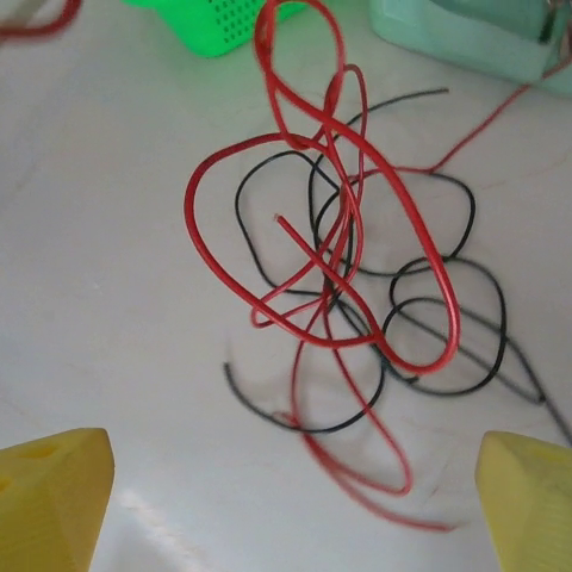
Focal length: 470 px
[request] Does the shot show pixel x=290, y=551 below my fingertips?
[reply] Yes.
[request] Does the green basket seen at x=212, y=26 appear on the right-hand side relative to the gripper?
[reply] no
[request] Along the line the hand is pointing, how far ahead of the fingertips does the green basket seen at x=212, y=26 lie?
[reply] It's 404 millimeters.
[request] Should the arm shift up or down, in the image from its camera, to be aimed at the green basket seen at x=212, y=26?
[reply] Head up to aim at the green basket seen at x=212, y=26.
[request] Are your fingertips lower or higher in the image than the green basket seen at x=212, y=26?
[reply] The fingertips are lower in the image.
